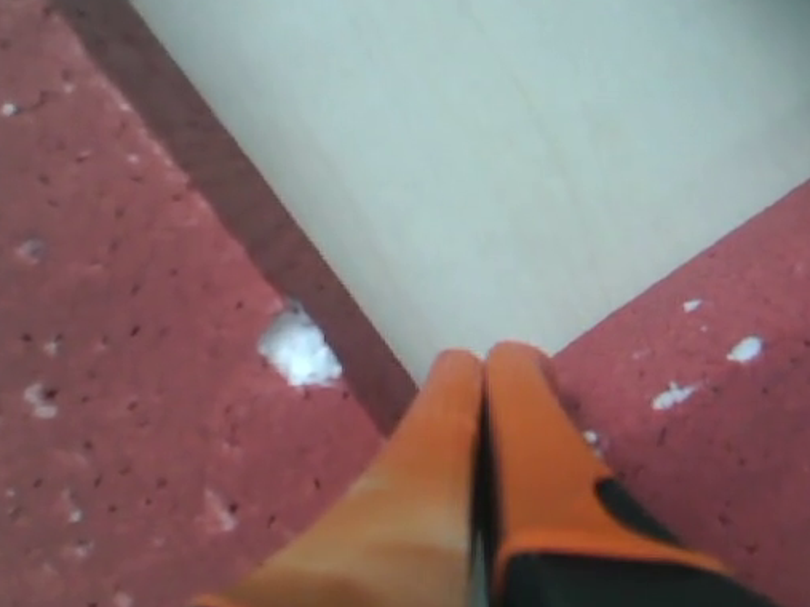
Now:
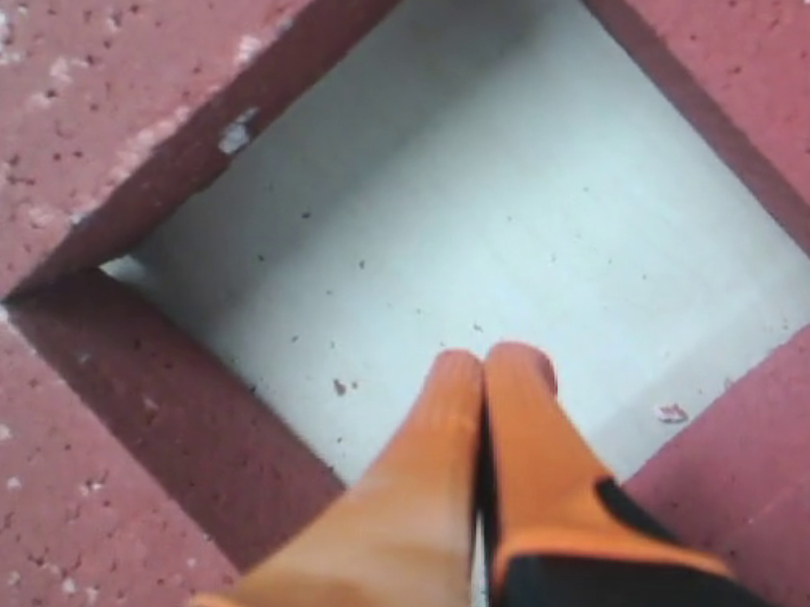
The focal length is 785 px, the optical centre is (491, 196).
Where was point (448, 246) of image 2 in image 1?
out of view
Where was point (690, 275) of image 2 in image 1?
out of view
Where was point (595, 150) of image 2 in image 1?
out of view
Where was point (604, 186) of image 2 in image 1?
out of view
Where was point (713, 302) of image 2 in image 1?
out of view
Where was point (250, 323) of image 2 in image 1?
out of view
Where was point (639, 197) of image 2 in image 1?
out of view
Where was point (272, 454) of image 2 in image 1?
out of view
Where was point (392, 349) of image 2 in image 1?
out of view
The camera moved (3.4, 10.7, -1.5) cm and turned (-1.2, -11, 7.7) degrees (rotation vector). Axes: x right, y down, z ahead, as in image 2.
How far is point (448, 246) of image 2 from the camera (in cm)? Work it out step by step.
In image 1: out of view, so can't triangulate
Depth: about 18.9 cm
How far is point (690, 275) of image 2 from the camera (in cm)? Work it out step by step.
In image 1: out of view, so can't triangulate
Depth: about 18.6 cm
